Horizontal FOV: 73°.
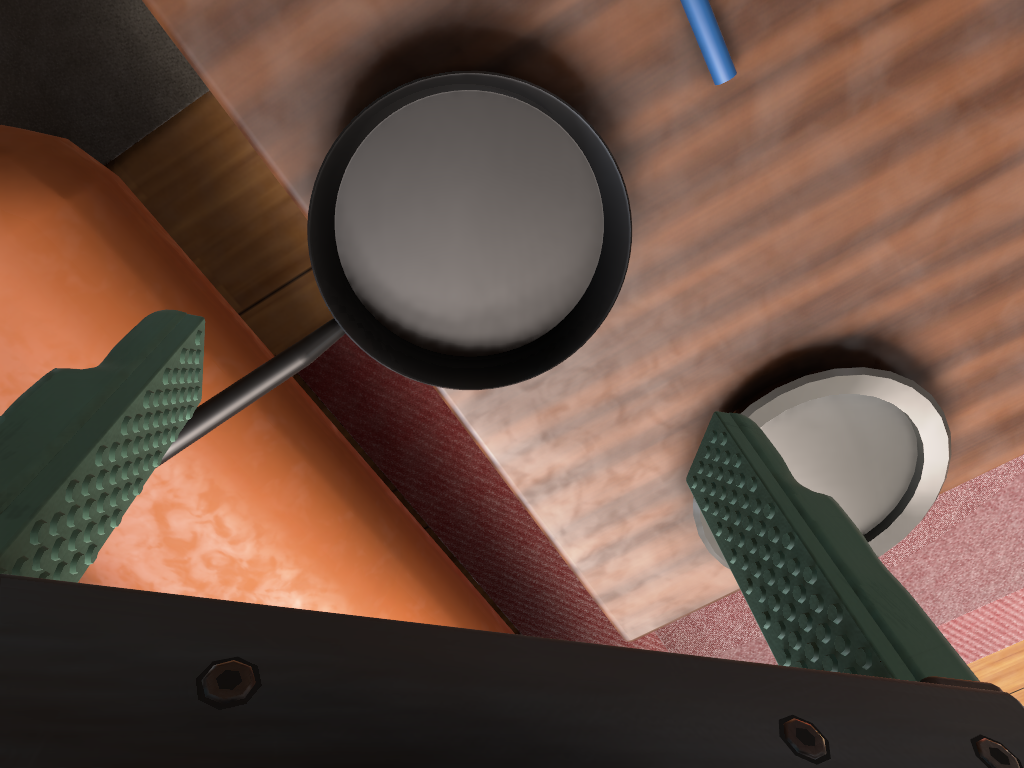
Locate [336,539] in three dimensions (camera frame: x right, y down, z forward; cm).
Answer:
(-26.6, 23.6, 104.8)

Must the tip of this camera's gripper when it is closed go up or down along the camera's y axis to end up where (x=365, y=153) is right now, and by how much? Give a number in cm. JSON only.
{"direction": "up", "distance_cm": 16.7}

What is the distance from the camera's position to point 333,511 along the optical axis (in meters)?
1.05

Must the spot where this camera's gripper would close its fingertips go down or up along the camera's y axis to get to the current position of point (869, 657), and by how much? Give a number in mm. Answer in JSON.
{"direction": "down", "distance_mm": 34}

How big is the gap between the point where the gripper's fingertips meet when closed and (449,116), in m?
0.38

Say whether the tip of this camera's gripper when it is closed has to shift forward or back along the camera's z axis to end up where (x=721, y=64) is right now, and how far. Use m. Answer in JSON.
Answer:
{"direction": "forward", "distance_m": 0.319}

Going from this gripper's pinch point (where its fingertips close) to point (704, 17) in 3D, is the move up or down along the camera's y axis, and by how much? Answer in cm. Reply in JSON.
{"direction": "up", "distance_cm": 24.7}

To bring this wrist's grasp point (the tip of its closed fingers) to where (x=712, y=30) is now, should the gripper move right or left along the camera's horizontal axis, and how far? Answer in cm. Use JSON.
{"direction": "right", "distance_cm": 14.4}

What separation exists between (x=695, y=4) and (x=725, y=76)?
0.167ft

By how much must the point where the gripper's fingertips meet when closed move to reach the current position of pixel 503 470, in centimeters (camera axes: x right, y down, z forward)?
(0.2, 7.4, 47.6)

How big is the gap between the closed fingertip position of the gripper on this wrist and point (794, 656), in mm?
79

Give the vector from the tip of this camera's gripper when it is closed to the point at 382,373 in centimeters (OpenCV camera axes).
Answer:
(-25.9, -2.6, 128.2)

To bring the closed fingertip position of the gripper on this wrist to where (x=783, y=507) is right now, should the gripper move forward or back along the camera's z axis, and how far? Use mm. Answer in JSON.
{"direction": "back", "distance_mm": 27}

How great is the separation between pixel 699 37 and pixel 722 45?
0.054 feet

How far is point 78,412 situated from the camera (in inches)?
3.93

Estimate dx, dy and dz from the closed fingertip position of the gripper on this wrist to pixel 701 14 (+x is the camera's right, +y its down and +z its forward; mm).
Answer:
(135, -249, 304)

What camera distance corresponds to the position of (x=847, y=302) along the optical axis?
580mm

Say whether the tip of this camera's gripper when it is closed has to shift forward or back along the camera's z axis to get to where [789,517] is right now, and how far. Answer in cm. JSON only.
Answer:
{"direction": "back", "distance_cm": 3.0}

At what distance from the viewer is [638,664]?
2.60 inches
